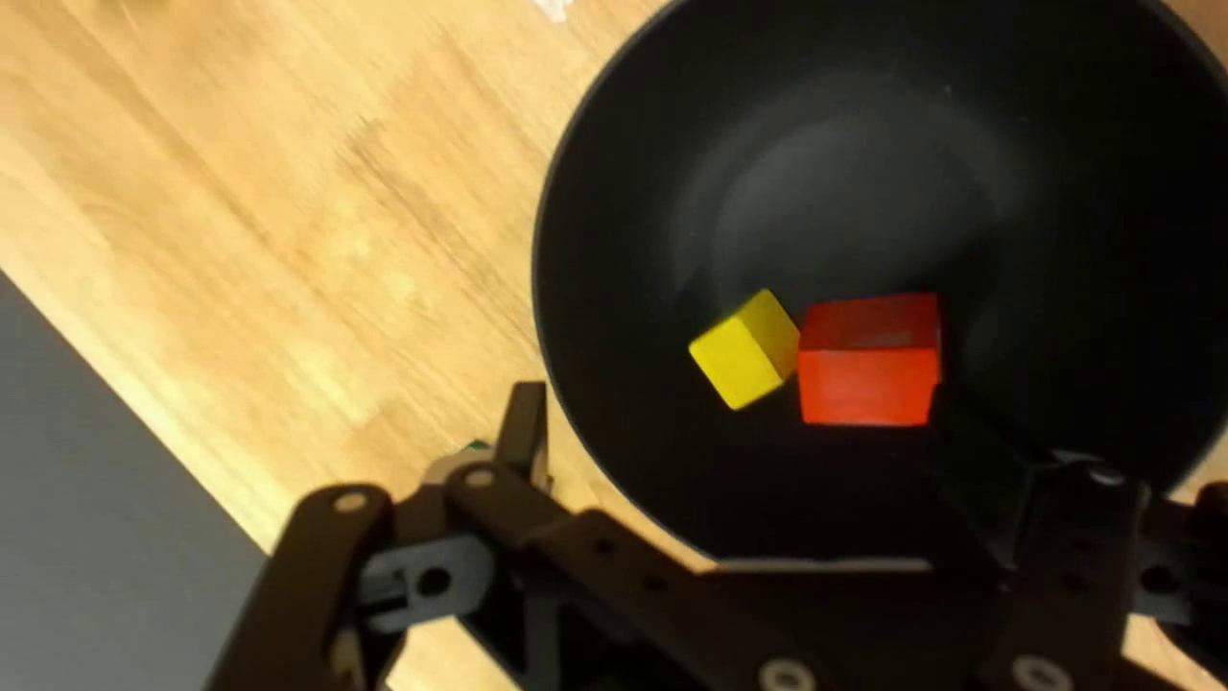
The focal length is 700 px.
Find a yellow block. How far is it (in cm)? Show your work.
Pixel: (737, 358)
Edge pixels: (710, 381), (792, 322)
Size in pixels = √((792 - 710)² + (381 - 322)²) = 101 px
Real size ≈ 3.4 cm
Distance from the camera = focal length · real size / size in pixels = 700 · 3.4 / 101 = 23.6 cm
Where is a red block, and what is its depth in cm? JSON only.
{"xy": [866, 384], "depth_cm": 20.8}
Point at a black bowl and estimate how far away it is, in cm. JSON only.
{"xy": [843, 182], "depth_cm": 22.5}
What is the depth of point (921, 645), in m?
0.082
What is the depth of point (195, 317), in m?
0.333
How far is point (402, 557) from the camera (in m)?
0.108
